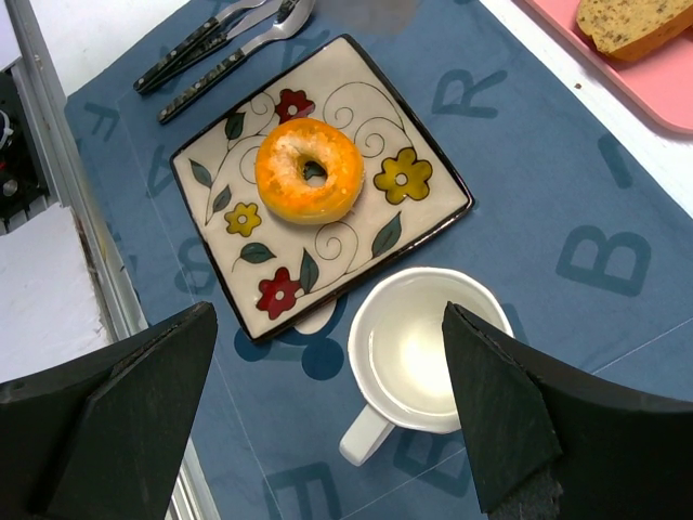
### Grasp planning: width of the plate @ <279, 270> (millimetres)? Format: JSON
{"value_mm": 214}

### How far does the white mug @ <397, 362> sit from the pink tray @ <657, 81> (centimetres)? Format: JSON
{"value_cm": 29.8}

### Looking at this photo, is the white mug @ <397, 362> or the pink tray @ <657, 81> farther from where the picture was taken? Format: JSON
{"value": "pink tray"}

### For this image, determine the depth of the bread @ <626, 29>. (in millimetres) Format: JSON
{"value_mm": 306}

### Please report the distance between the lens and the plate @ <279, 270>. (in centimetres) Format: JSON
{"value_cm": 35.9}

